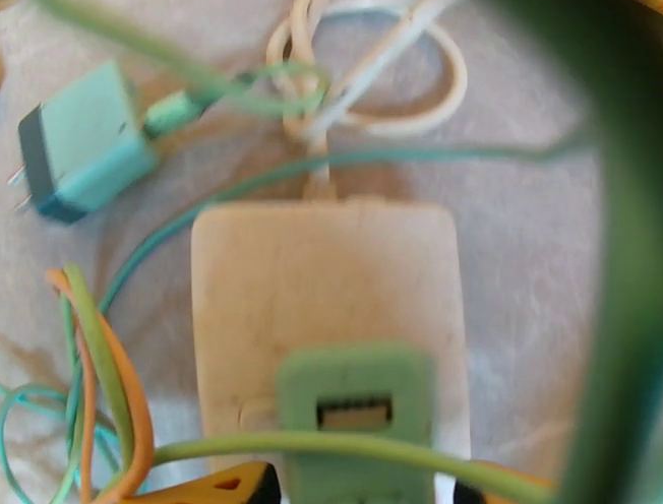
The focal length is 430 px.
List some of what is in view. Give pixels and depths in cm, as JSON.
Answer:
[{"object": "green plug", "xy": [356, 413], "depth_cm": 8.1}]

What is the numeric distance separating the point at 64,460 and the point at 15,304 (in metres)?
0.06

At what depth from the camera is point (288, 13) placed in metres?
0.16

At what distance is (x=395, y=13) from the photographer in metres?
0.17

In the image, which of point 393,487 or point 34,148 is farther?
point 34,148

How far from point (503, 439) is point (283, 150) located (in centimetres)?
14.0

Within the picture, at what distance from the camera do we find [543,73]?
0.595 feet

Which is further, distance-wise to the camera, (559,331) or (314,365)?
(559,331)

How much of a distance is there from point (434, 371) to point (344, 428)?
46 mm

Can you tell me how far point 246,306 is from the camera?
0.368ft

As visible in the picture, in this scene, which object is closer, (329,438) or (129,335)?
(329,438)

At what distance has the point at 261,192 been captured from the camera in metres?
0.15

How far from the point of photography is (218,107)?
151 millimetres

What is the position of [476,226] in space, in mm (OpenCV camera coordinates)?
(56, -10, 160)

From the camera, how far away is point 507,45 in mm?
180

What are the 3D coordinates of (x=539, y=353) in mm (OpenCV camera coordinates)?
(85, 41, 157)

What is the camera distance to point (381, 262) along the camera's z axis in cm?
11.9

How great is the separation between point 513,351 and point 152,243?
141 mm
